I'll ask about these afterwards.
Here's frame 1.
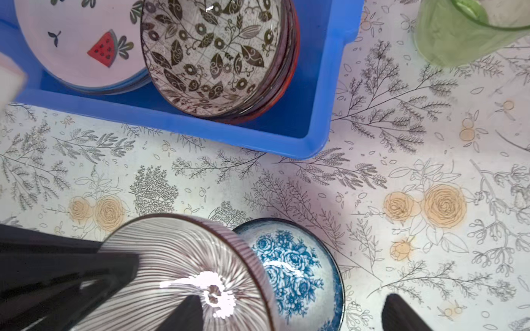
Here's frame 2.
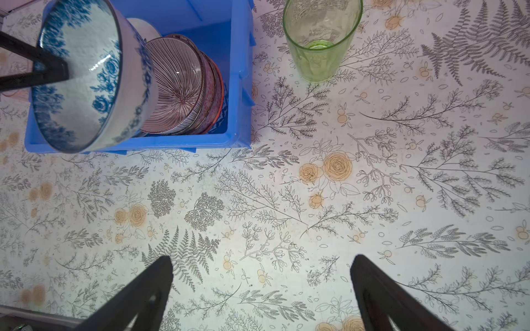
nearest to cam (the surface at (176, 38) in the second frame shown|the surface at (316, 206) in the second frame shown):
The surface at (176, 38) in the second frame shown
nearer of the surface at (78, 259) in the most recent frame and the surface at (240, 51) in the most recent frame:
The surface at (240, 51) in the most recent frame
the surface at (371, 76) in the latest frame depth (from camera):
10.6in
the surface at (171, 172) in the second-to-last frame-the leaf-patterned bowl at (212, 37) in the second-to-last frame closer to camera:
The leaf-patterned bowl at (212, 37) in the second-to-last frame
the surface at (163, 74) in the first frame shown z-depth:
8.2in
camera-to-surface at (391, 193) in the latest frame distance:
9.7in
